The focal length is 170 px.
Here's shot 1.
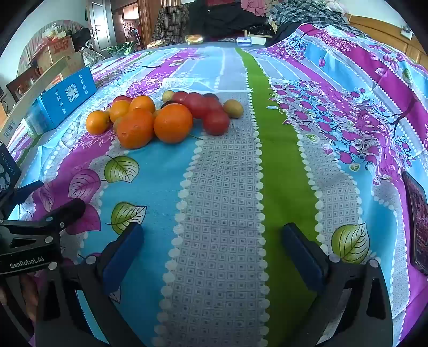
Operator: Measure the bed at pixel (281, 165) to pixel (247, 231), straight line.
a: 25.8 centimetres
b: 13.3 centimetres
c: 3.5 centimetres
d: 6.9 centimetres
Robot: d
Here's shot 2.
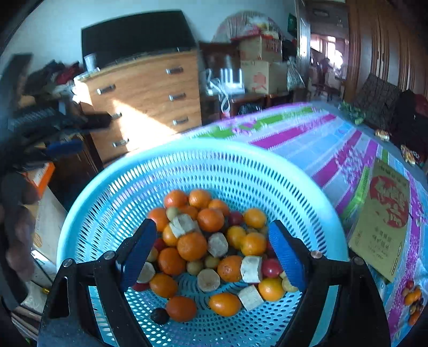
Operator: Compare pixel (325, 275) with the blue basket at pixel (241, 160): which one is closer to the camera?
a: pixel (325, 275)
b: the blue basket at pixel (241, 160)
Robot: a
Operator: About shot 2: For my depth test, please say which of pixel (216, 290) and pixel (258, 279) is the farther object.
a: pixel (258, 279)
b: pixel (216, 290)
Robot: b
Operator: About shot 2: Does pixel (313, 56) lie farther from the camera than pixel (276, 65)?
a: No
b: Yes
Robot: b
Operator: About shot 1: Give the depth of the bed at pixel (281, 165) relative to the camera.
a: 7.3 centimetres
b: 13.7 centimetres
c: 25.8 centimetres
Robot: b
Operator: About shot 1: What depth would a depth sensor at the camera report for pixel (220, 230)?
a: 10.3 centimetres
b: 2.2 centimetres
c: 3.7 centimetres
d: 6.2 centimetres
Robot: a
